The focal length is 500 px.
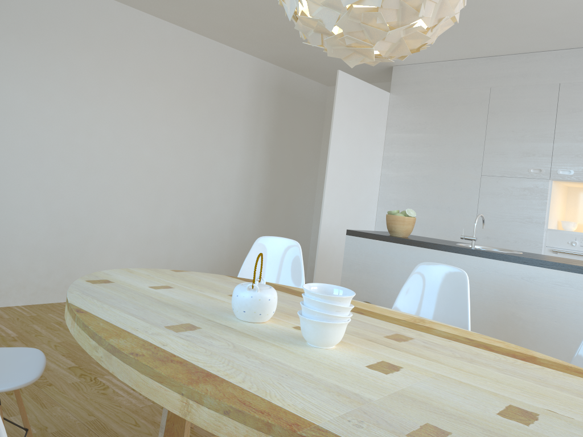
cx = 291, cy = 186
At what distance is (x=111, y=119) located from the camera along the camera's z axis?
4573 mm

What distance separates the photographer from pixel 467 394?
3.81 feet

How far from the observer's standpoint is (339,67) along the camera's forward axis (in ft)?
19.4

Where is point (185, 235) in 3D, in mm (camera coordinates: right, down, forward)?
(-1109, 510, 5291)

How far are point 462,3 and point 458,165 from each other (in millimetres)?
3550

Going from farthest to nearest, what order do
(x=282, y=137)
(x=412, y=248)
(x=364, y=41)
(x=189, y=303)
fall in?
(x=282, y=137) → (x=412, y=248) → (x=189, y=303) → (x=364, y=41)

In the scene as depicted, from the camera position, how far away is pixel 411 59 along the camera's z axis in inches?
206

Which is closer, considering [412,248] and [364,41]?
[364,41]

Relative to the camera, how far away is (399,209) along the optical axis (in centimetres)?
534

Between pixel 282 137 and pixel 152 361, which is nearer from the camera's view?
pixel 152 361

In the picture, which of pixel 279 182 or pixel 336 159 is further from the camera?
pixel 279 182

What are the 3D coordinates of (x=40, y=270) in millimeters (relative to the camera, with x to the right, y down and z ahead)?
(-2092, 700, 4202)

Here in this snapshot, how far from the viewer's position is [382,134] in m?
5.49

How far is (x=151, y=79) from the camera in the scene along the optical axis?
15.9 ft

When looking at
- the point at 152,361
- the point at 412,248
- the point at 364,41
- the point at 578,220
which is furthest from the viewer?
the point at 578,220

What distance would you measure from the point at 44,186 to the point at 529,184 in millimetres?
4194

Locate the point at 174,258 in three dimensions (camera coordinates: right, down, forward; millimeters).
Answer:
(-1209, 743, 5205)

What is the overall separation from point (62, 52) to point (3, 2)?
0.54 meters

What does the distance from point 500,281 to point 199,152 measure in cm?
341

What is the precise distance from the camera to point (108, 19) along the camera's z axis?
4485mm

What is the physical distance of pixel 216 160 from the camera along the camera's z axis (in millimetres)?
5521

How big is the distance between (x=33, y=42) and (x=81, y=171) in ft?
3.65

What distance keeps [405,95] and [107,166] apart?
3117 mm
